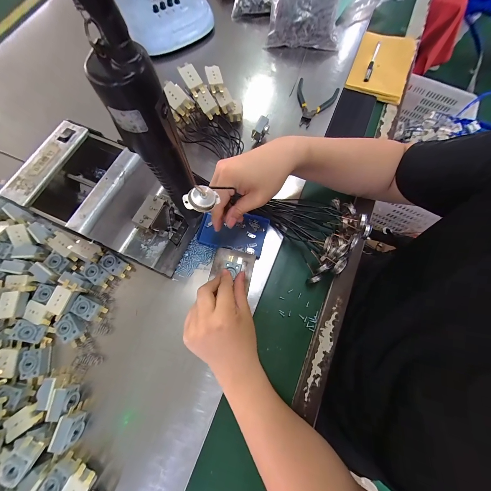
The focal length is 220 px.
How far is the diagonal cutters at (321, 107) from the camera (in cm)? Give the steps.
Edges: (301, 77), (301, 125)
True span ≈ 10.3 cm
Apparent span = 125 - 77 = 48 px
Distance = focal length · true span / apparent span = 220 · 10.3 / 48 = 47.2 cm
